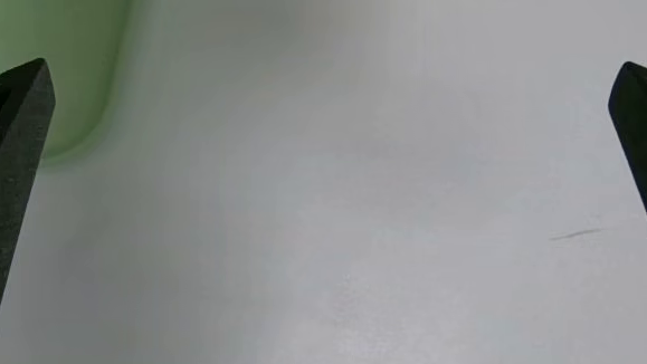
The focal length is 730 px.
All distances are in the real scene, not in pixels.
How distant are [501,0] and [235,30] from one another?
4.45 inches

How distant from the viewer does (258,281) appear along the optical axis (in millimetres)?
303

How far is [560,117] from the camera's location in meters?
0.31

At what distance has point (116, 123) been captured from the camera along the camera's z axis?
295mm

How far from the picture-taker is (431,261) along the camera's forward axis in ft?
1.02

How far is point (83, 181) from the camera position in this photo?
0.29 m

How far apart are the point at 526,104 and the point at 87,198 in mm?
187

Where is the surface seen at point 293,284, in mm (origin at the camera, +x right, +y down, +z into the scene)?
(-13, 42, 305)

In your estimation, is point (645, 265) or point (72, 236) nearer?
point (72, 236)

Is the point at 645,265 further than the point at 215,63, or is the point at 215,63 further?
the point at 645,265

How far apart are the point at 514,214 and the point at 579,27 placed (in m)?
0.08

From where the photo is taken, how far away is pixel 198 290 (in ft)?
0.99

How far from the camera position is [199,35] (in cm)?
29.6

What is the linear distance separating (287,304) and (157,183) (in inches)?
2.90

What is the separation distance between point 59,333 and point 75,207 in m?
0.05

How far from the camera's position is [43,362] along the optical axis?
297 mm

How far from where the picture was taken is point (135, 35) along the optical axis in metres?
0.29

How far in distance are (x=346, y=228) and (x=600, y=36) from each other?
0.443ft

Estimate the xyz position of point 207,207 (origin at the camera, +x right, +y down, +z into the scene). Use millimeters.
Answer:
(-49, 10, 300)

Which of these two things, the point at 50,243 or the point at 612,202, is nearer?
the point at 50,243

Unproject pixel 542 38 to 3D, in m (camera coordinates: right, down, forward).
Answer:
(0.092, -0.061, 0.310)
